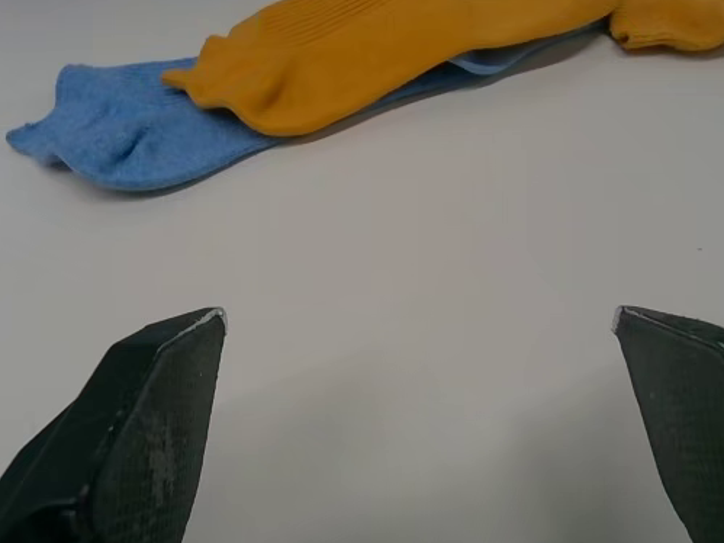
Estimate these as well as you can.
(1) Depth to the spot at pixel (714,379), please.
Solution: From the lens, the spot at pixel (714,379) is about 72 millimetres away.
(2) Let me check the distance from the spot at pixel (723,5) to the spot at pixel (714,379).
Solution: The direct distance between the spot at pixel (723,5) and the spot at pixel (714,379) works out to 249 millimetres.
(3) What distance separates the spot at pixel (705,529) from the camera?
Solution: The spot at pixel (705,529) is at a depth of 75 millimetres.
